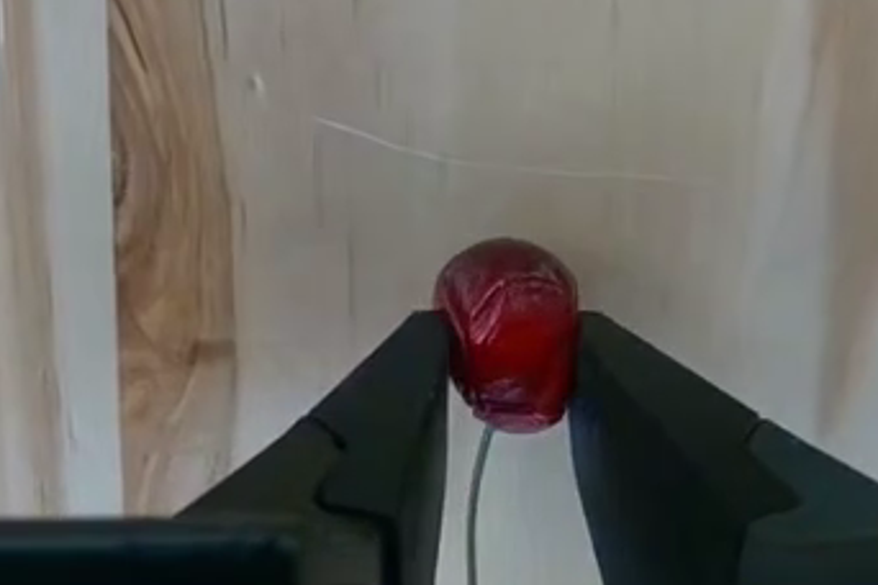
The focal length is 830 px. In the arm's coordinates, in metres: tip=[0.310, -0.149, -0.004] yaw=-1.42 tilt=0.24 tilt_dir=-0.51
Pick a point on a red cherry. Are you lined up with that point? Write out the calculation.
Red cherry: at (504, 288)
Where the gripper would land: (522, 354)
Offset right in the image ≈ -0.005 m
Offset up in the image ≈ 0.012 m
Image right, in the arm's axes = (cos(yaw), sin(yaw)) = (cos(-1.42), sin(-1.42)) = (0.150, -0.989)
Image up, in the arm's axes = (-sin(yaw), cos(yaw)) = (0.989, 0.150)
Move = offset right · image right + offset up · image up = -0.005 · (0.150, -0.989) + 0.012 · (0.989, 0.150) = (0.011, 0.007) m
Goal = tip + move = (0.310, -0.149) + (0.011, 0.007) = (0.321, -0.142) m
Distance to move = √(0.011² + 0.007²) = 0.013 m
Lined up (within 0.02 m)? 0.013 < 0.02, so yes
